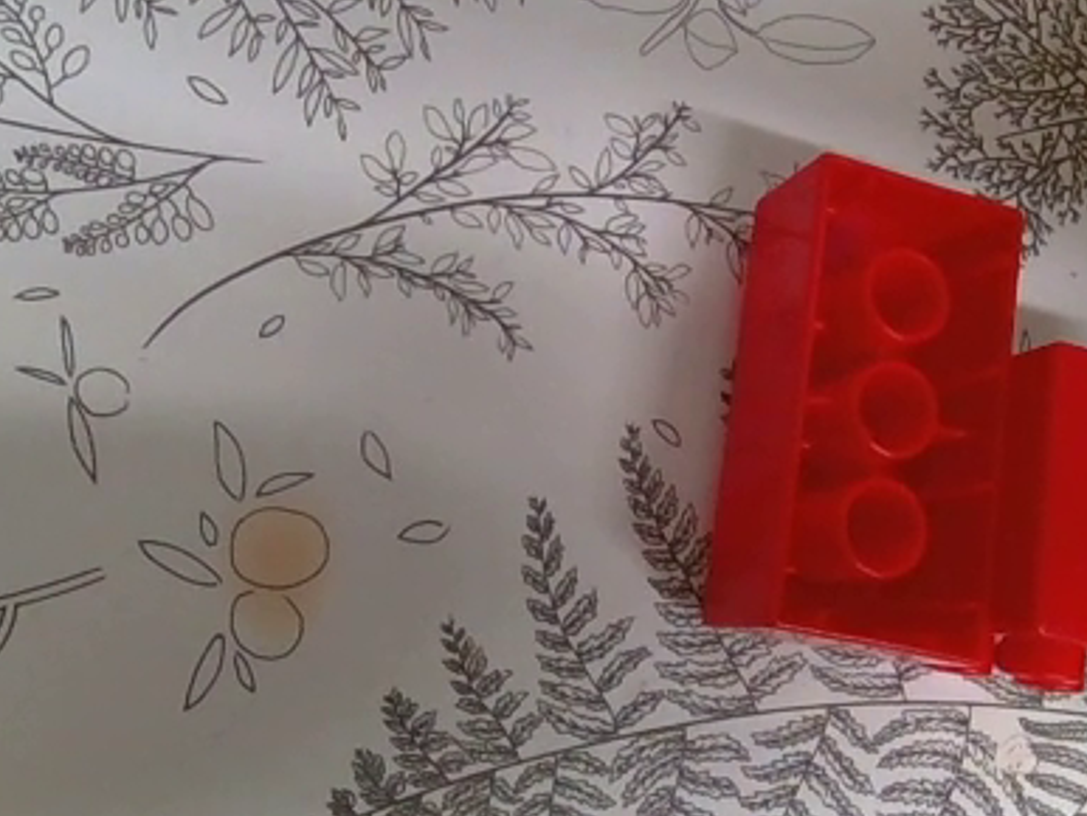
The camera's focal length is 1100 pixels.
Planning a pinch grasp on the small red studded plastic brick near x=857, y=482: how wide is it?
1.4 in
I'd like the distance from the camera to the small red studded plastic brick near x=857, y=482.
5.7 in
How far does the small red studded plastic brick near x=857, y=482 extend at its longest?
2.4 in
